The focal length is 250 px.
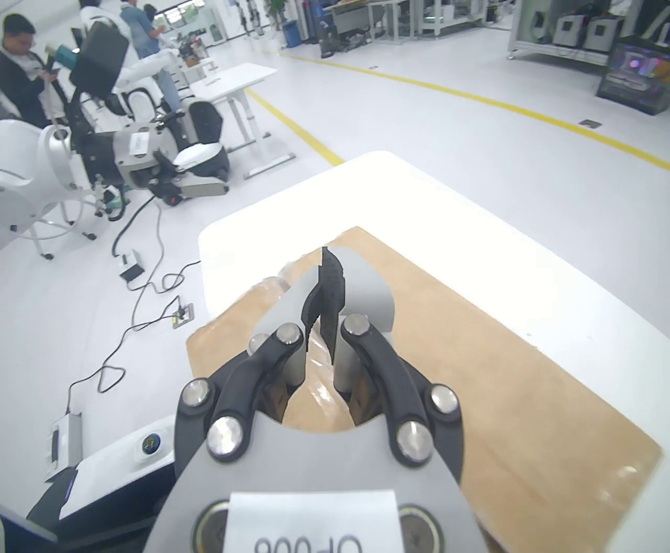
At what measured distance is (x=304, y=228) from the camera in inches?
23.40

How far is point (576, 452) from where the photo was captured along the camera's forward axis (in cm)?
13.5

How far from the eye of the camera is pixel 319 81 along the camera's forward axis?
11.165 ft

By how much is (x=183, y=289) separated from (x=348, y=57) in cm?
457.4

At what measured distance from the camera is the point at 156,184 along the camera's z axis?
26.7 centimetres

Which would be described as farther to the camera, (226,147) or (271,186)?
(226,147)

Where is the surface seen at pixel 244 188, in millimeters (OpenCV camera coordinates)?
(-627, -641, 1995)

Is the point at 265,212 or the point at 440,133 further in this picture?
the point at 440,133

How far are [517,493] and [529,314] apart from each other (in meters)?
0.290

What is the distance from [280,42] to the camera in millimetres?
5432

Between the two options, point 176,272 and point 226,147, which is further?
point 226,147

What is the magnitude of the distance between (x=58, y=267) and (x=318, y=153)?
2275 millimetres

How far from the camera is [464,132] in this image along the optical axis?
1.798m

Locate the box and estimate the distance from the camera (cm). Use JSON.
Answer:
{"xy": [470, 339], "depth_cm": 19.7}

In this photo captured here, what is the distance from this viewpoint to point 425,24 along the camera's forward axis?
3664mm

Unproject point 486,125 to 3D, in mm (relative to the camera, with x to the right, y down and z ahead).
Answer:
(1247, -1094, 1794)

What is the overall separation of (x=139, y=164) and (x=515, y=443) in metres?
0.405

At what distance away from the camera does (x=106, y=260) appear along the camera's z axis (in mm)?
1802
